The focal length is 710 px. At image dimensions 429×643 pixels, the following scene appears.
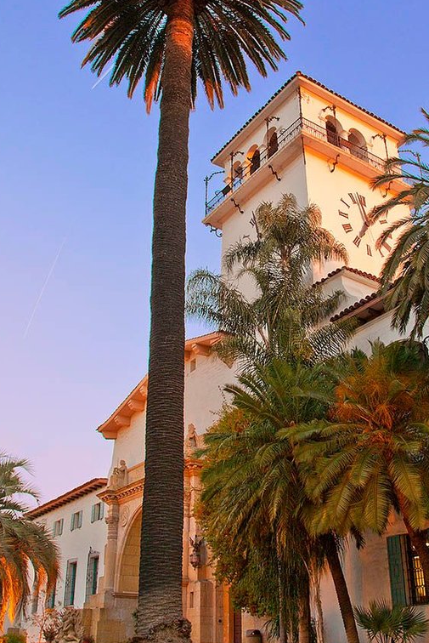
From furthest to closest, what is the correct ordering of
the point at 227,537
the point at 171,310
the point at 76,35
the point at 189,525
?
the point at 189,525 → the point at 227,537 → the point at 76,35 → the point at 171,310

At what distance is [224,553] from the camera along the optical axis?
25.6 meters

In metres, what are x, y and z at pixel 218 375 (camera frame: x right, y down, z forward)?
(0.23, 2.75, 36.52)

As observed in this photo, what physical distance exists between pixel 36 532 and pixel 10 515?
3.29 ft

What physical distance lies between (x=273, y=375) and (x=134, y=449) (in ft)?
77.5

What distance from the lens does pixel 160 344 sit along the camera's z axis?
45.4 ft

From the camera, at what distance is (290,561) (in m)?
21.1

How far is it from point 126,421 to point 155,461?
3303 cm

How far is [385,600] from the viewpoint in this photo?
22823 millimetres

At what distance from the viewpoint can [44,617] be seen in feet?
144

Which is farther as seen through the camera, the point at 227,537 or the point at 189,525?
the point at 189,525

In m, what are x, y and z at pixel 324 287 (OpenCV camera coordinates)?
(5.09, -1.59, 32.65)

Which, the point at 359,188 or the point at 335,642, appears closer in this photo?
the point at 335,642

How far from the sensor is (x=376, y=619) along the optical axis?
65.6 feet

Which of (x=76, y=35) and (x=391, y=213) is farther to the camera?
(x=391, y=213)

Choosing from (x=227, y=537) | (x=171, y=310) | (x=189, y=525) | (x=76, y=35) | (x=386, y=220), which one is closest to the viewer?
(x=171, y=310)

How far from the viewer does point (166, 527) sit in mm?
12484

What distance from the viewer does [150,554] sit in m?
12.4

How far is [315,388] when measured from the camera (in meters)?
21.0

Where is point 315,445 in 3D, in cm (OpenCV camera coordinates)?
(272, 332, 1905)

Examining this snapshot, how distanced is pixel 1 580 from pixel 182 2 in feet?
57.1

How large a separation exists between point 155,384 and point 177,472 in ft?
5.59

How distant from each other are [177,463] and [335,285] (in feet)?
67.0
